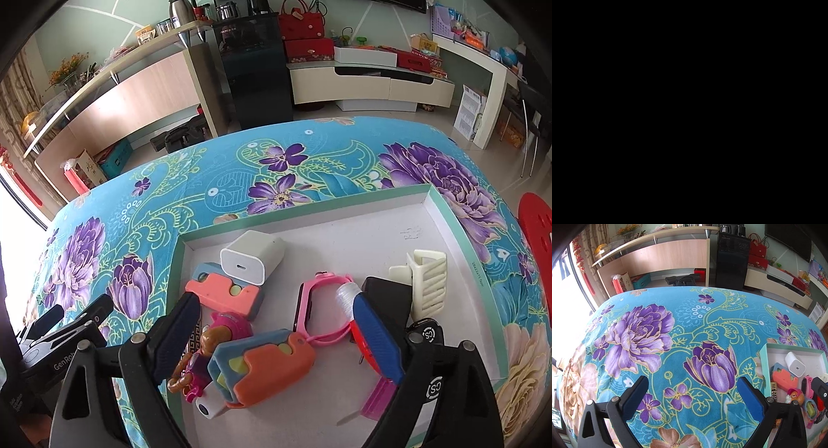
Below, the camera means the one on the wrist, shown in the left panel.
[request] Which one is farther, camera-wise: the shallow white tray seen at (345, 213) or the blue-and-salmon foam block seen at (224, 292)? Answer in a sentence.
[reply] In this photo, of the shallow white tray seen at (345, 213) and the blue-and-salmon foam block seen at (224, 292), the more distant one is the shallow white tray.
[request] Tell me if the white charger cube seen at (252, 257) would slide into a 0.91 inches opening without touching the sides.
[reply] no
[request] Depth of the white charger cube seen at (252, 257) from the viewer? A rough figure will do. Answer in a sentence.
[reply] The white charger cube seen at (252, 257) sits 6 inches from the camera.
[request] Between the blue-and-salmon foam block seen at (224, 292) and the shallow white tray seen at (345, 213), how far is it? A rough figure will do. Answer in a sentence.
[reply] The distance of the shallow white tray seen at (345, 213) from the blue-and-salmon foam block seen at (224, 292) is about 6 inches.
